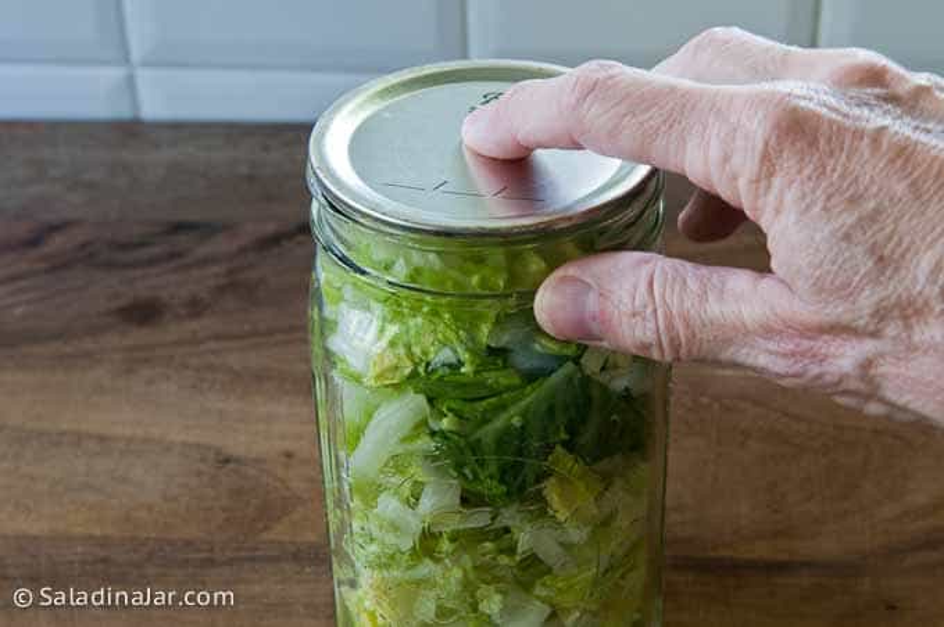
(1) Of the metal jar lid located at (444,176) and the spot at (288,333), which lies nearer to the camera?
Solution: The metal jar lid located at (444,176)
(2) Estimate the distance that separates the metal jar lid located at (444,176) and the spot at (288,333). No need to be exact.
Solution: ~21 cm
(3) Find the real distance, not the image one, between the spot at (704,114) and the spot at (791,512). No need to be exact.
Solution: ~20 cm
